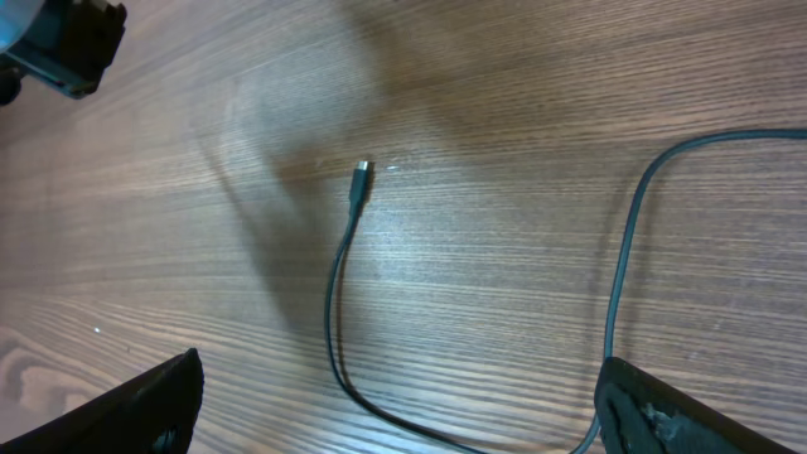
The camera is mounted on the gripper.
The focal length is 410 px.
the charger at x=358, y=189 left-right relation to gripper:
Left
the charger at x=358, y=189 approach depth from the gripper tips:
0.205 m
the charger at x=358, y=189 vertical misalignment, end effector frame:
Down by 0.027 m
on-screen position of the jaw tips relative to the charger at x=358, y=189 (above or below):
Below
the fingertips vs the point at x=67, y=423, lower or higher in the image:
Higher
